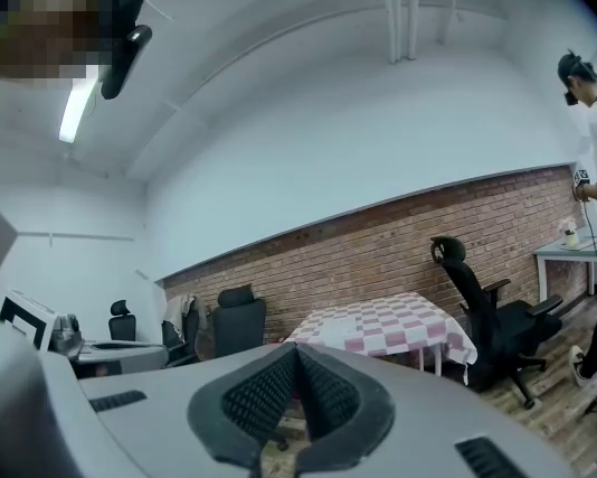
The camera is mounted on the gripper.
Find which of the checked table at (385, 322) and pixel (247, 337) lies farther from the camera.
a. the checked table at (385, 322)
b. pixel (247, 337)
b
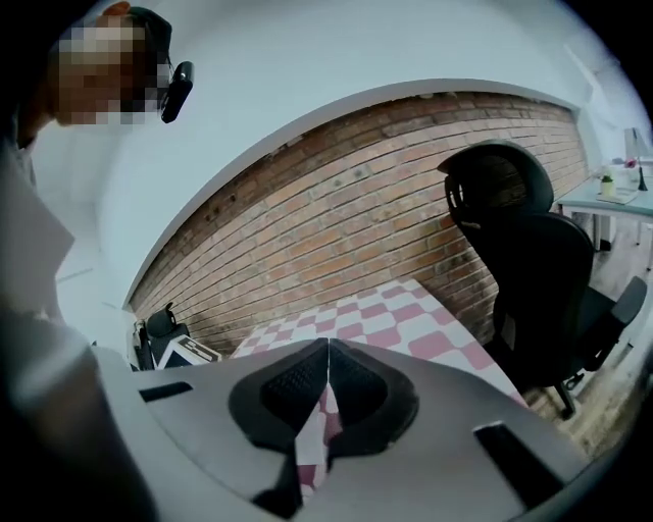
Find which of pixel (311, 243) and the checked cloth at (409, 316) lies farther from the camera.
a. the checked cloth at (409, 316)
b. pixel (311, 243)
b
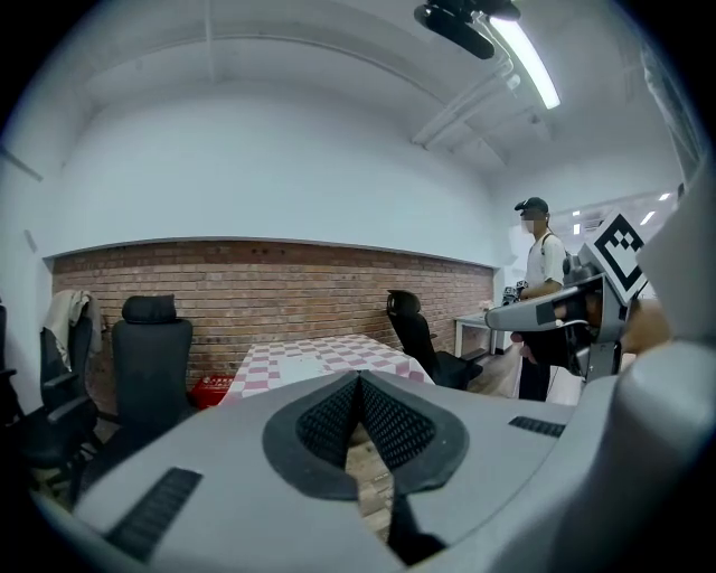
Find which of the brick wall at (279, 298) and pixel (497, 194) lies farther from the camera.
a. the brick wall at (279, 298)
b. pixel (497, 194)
b
